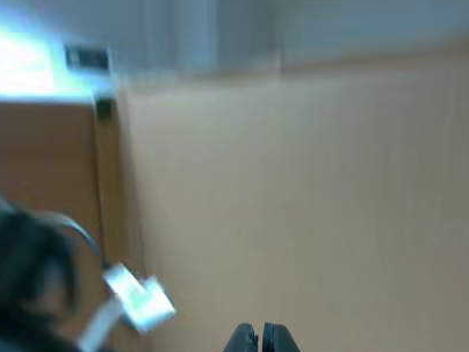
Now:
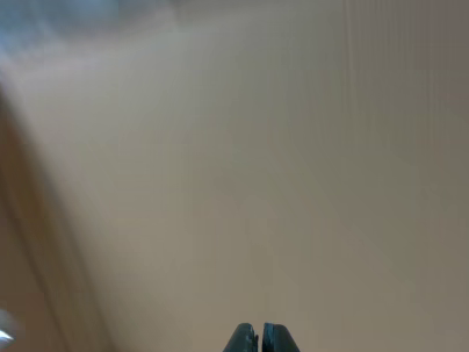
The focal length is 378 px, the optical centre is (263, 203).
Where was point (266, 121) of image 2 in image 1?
[342, 174]
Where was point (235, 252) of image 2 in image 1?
[287, 290]
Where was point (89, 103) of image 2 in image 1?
[187, 132]
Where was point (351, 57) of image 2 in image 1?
[433, 131]
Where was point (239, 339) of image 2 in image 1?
on the gripper
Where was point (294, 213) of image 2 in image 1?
[352, 263]
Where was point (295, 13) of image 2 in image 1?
[388, 86]
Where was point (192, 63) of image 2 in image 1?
[285, 113]
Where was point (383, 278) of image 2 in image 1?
[430, 346]
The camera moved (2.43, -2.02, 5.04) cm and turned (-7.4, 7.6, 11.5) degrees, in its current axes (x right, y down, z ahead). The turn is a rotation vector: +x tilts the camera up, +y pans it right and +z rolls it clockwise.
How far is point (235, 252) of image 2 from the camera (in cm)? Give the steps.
Same point in image 1: (287, 290)
Lens distortion: small
Corrected for the turn = (287, 290) rotated by (7.4, -7.6, -11.5) degrees = (249, 239)
Disparity in x = 249 - 235 = 14 px
Pixels from centre = 249 - 263 = -14 px
Depth = (focal length · move right - pixels from centre · move ahead) / disparity = (378 · 2.43 - (-14) · 5.04) / 14 = (918.54 - (-70.56)) / 14 = 989.1 / 14 = 70.7 cm
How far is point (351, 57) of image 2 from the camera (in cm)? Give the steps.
Same point in image 1: (433, 131)
Lens distortion: small
Corrected for the turn = (433, 131) rotated by (7.4, -7.6, -11.5) degrees = (359, 56)
Disparity in x = 359 - 351 = 8 px, too small to triangulate
Depth ≈ 48.1 cm
